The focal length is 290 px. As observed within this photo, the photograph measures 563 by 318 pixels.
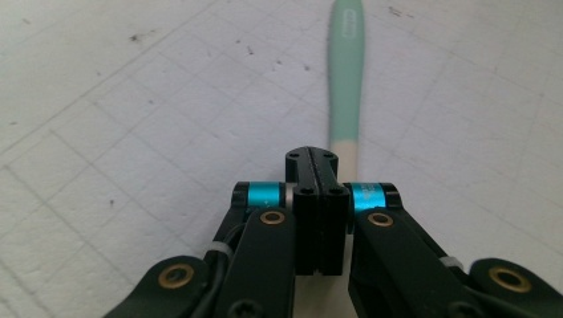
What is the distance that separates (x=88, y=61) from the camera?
5.44 inches

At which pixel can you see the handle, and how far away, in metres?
[347, 73], 0.142 metres

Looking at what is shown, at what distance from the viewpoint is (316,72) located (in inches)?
5.69

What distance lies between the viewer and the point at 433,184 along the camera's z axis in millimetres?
118

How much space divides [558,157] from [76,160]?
20.7 centimetres

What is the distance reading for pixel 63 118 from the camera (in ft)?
0.403

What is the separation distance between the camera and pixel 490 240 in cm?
10.8

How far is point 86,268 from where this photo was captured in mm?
96

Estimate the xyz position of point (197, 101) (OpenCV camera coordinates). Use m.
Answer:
(-0.039, -0.026, 0.132)

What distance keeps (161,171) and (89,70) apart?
6.7 centimetres

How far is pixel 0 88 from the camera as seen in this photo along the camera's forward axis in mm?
127

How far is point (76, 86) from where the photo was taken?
13.1 cm

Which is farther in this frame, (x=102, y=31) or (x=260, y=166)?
(x=102, y=31)

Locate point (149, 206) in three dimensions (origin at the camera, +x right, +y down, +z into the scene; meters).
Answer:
(-0.049, 0.018, 0.107)

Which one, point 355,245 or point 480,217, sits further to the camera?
point 480,217

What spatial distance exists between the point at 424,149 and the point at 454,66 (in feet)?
0.196

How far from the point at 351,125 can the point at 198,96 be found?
0.232 feet

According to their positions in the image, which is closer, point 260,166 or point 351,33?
point 260,166
